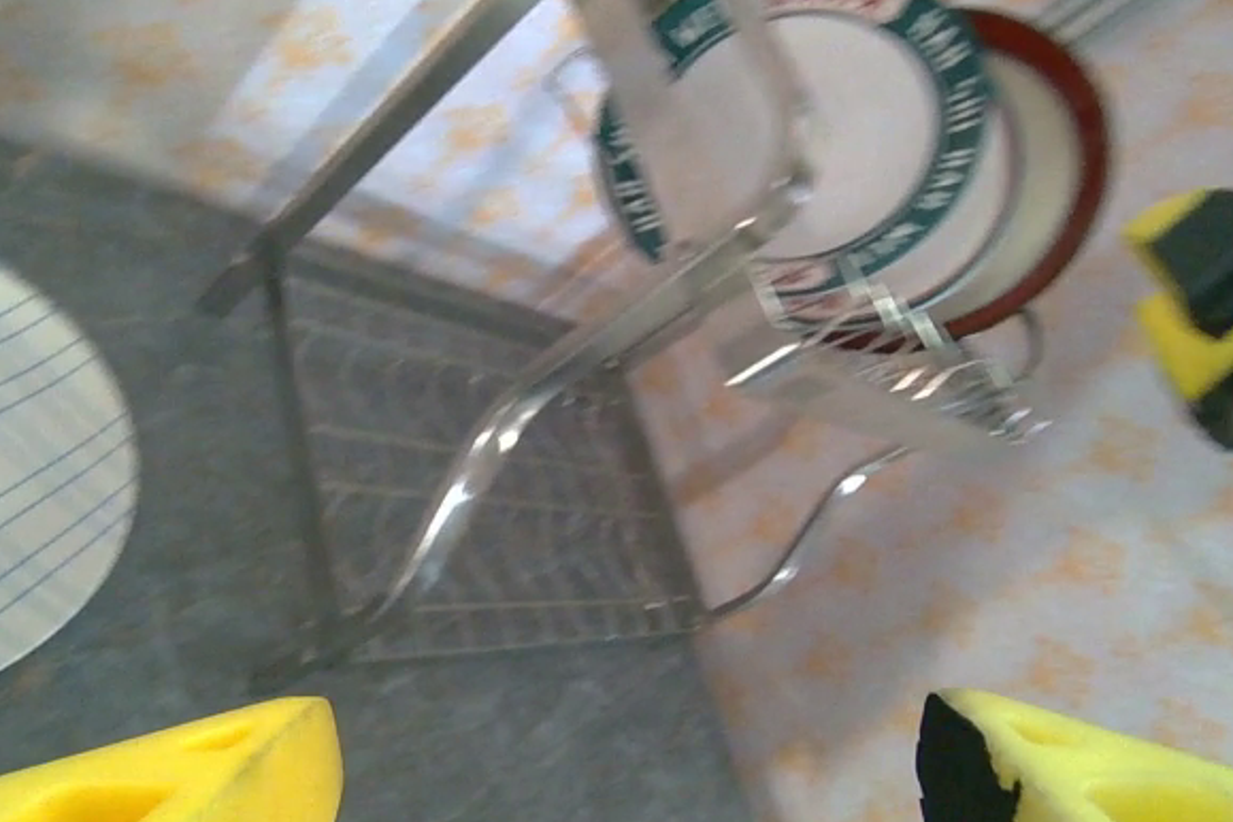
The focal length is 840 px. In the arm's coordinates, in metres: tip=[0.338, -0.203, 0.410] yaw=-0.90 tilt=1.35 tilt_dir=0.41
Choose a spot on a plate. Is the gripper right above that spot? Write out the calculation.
Plate: at (41, 461)
Where the gripper would land: below the picture
Gap right in the picture: about -0.035 m
Gap up in the picture: about 0.244 m
Picture right, in the arm's axes = (cos(yaw), sin(yaw)) = (cos(-0.90), sin(-0.90)) = (0.622, -0.783)
Picture up, in the arm's axes = (-sin(yaw), cos(yaw)) = (0.783, 0.622)
Move = gap right * picture right + gap up * picture up = -0.035 * (0.622, -0.783) + 0.244 * (0.783, 0.622) = (0.169, 0.179) m
Goal = tip + move = (0.338, -0.203) + (0.169, 0.179) = (0.507, -0.024) m
Distance to move = sqrt(0.169^2 + 0.179^2) = 0.246 m
Lined up (within 0.02 m)? 0.246 >= 0.02, so no
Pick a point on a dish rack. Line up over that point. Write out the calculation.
Dish rack: at (884, 354)
Where the gripper would land: below the picture
Gap right in the picture: about 0.224 m
Gap up in the picture: about 0.279 m
Picture right, in the arm's axes = (cos(yaw), sin(yaw)) = (cos(-0.90), sin(-0.90)) = (0.622, -0.783)
Picture up, in the arm's axes = (-sin(yaw), cos(yaw)) = (0.783, 0.622)
Move = gap right * picture right + gap up * picture up = 0.224 * (0.622, -0.783) + 0.279 * (0.783, 0.622) = (0.358, -0.002) m
Goal = tip + move = (0.338, -0.203) + (0.358, -0.002) = (0.696, -0.205) m
Distance to move = sqrt(0.358^2 + (-0.002)^2) = 0.358 m
Lined up before moving (within 0.02 m)? 0.358 >= 0.02, so no
